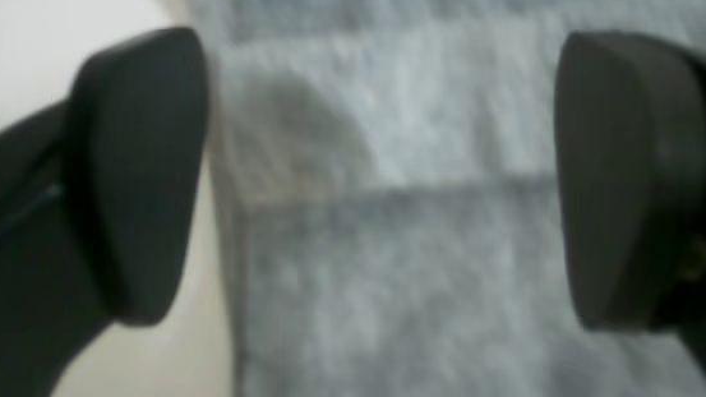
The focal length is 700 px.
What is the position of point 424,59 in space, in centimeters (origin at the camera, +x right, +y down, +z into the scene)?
(1.9, -3.7, 18.1)

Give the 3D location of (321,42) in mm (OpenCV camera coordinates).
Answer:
(-8, -42, 185)

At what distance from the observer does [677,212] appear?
74 mm

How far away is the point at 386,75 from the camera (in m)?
0.182

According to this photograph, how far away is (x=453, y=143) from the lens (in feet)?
0.581

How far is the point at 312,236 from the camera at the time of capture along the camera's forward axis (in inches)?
6.98

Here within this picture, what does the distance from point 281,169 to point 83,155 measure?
0.332ft

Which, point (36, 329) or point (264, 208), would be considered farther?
point (264, 208)

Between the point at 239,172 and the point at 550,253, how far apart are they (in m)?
0.081

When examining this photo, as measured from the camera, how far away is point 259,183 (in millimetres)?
181

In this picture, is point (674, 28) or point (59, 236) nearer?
point (59, 236)

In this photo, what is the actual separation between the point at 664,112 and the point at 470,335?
0.104 meters

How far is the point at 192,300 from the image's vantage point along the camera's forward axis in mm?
179

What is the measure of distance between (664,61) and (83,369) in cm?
15.6

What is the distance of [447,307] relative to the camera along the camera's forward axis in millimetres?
170

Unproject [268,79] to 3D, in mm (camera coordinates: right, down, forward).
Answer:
(-22, -32, 185)

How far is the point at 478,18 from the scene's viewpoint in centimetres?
18.1

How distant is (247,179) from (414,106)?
47mm

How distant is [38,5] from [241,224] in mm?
89

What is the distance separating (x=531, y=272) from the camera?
0.558 ft

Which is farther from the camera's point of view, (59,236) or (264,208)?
(264,208)
